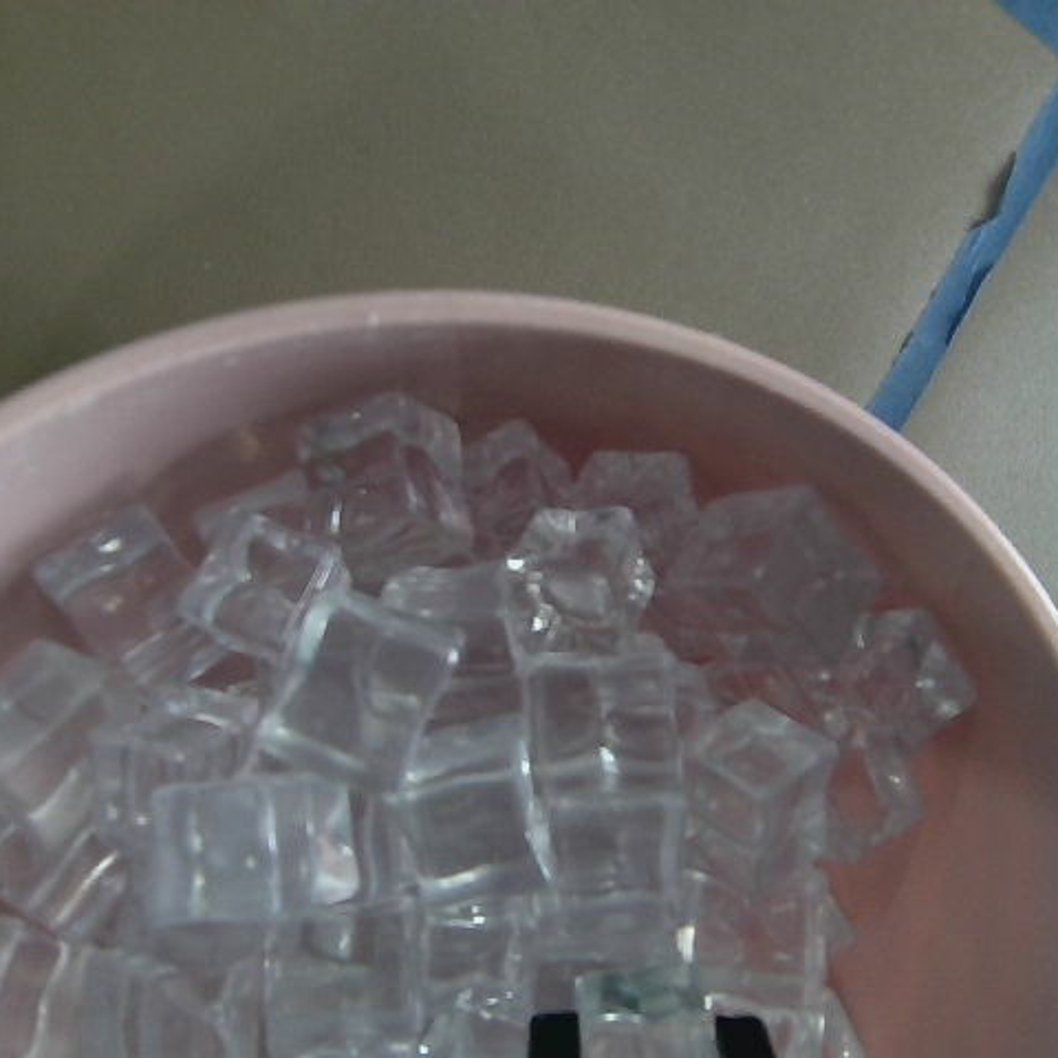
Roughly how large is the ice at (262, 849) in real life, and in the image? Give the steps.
Actual size ≈ 2.9 cm
Edges: (152, 852), (352, 847)
Apparent size = √((352 − 152)² + (852 − 847)²) = 200 px
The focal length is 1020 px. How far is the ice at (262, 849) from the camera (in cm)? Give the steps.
Distance = focal length × actual size ÷ apparent size = 1020 × 2.9 ÷ 200 = 14.8 cm
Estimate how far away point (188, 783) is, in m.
0.15
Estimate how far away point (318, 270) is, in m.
0.21
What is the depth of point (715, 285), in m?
0.22
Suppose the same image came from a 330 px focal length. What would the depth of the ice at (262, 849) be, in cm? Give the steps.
Distance = focal length × actual size ÷ apparent size = 330 × 2.9 ÷ 200 = 4.8 cm
